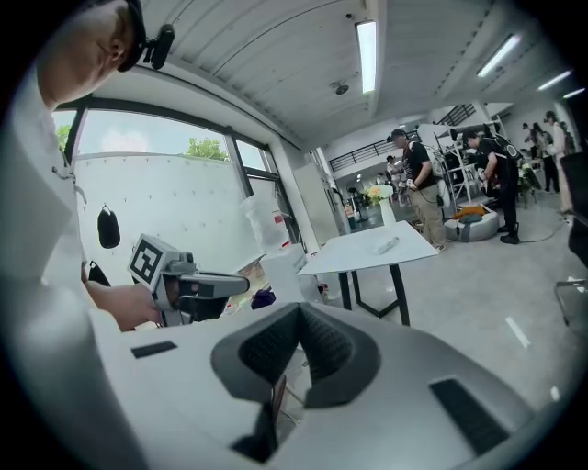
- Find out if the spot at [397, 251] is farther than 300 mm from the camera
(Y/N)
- Y
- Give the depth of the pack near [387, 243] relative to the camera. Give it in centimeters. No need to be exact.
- roughly 66 cm
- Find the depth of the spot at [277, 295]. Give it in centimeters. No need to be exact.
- roughly 114 cm
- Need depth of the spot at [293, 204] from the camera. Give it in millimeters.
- roughly 2482 mm
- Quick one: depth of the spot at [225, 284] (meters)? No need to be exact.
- roughly 0.19 m
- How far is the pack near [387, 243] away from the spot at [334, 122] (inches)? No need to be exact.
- roughly 135 in
